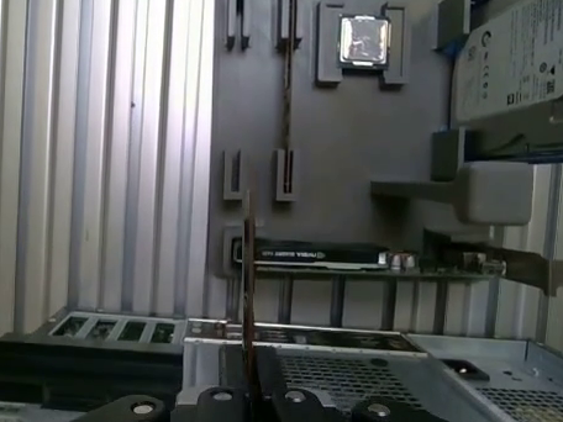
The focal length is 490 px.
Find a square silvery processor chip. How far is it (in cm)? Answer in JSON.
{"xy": [364, 37], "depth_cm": 33.4}
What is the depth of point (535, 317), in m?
0.367
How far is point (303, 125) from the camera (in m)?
0.349
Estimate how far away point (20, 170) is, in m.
0.353
